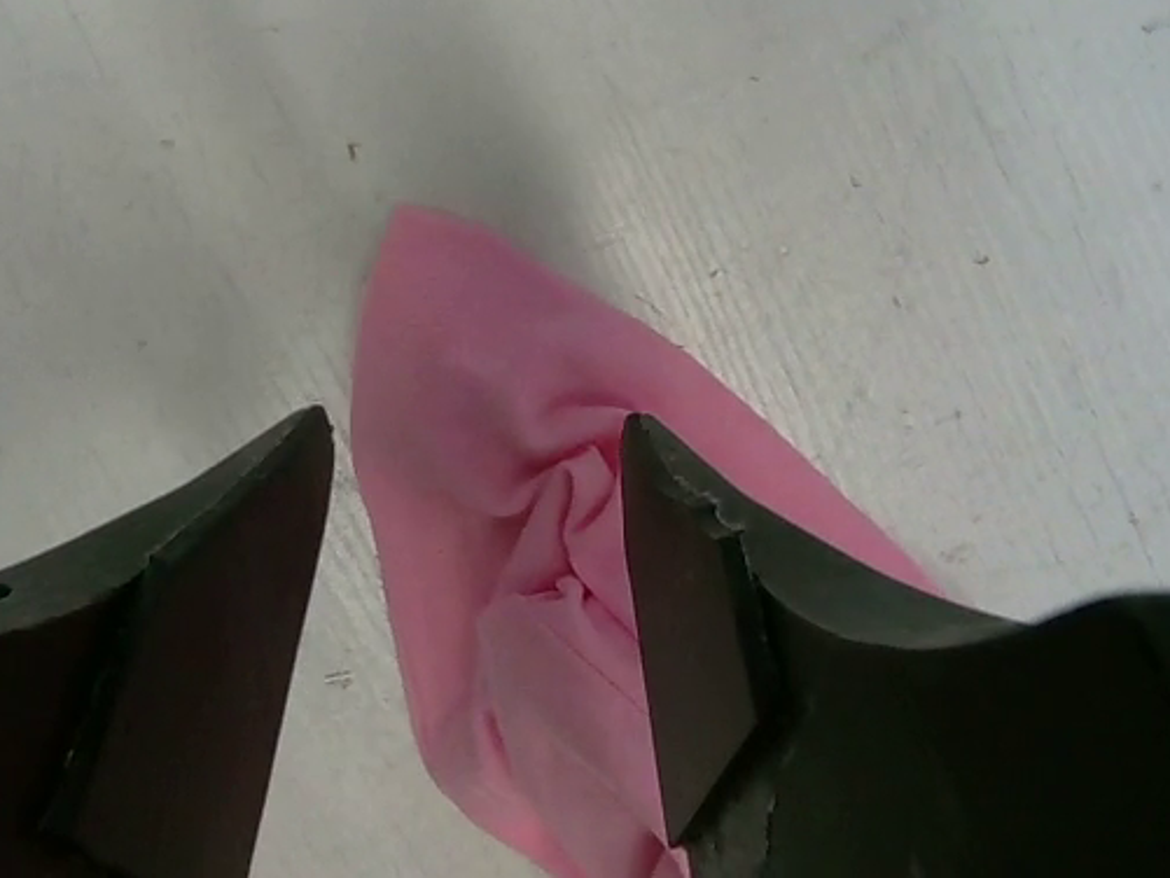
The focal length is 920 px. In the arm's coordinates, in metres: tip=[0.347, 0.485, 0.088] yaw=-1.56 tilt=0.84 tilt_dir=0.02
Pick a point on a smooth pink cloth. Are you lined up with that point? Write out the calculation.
Smooth pink cloth: pixel (503, 377)
Spot straight below the gripper: (488, 392)
Error right in the picture ≈ 0.003 m
Error up in the picture ≈ 0.003 m
Picture right, in the arm's axes = (cos(yaw), sin(yaw)) = (cos(-1.56), sin(-1.56)) = (0.011, -1.000)
Picture up, in the arm's axes = (-sin(yaw), cos(yaw)) = (1.000, 0.011)
Move = error right × picture right + error up × picture up = 0.003 × (0.011, -1.000) + 0.003 × (1.000, 0.011) = (0.003, -0.003) m
New position = tip + move = (0.347, 0.485) + (0.003, -0.003) = (0.350, 0.482) m
Distance to move = √(0.003² + (-0.003)²) = 0.004 m
Lined up (within 0.02 m)? 0.004 < 0.02, so yes
